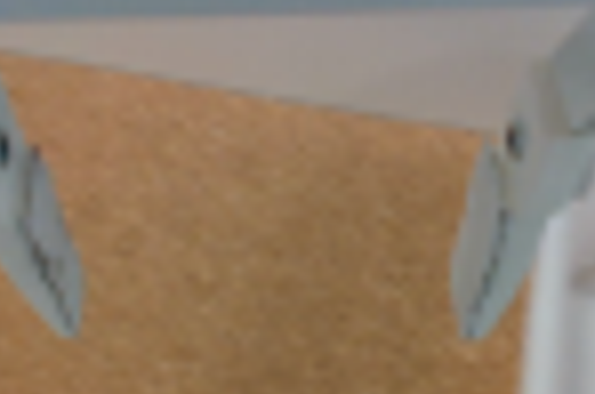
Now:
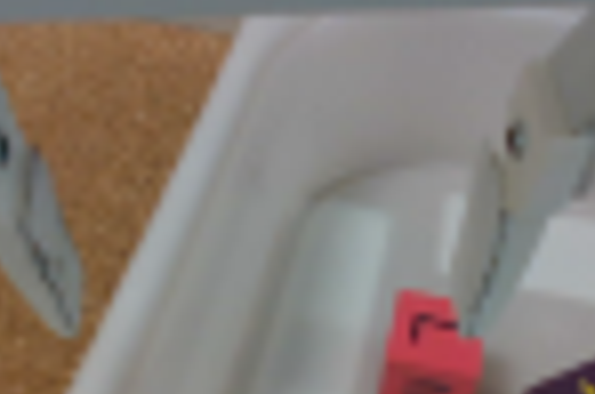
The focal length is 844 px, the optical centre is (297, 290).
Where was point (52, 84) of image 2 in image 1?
[295, 185]
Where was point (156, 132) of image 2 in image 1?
[399, 230]
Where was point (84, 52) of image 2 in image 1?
[315, 151]
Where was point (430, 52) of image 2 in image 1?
out of view
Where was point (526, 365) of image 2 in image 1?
out of view
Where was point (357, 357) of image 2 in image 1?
out of view
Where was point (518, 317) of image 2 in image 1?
out of view
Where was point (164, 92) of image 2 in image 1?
[396, 189]
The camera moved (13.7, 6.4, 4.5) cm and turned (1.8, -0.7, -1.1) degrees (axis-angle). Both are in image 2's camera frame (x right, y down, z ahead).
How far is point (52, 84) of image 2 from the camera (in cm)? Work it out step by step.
Match in image 1: (295, 185)
Lens distortion: small
Without the rotation = (295, 185) rotated by (-1.8, 0.7, 1.1) degrees = (307, 212)
Disparity in x = 307 - 52 = 255 px
Pixels from centre = 307 - 297 = 10 px
Depth = (focal length × move right - pixels from centre × move ahead) / disparity = (844 × 13.7 - 10 × 4.5) / 255 = (11562.8 - 45) / 255 = 11517.8 / 255 = 45.2 cm
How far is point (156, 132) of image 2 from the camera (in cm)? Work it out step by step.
Match in image 1: (399, 230)
Lens distortion: small
Without the rotation = (399, 230) rotated by (-1.8, 0.7, 1.1) degrees = (410, 259)
Disparity in x = 410 - 156 = 254 px
Pixels from centre = 410 - 297 = 113 px
Depth = (focal length × move right - pixels from centre × move ahead) / disparity = (844 × 13.7 - 113 × 4.5) / 254 = (11562.8 - 508.5) / 254 = 11054.3 / 254 = 43.5 cm
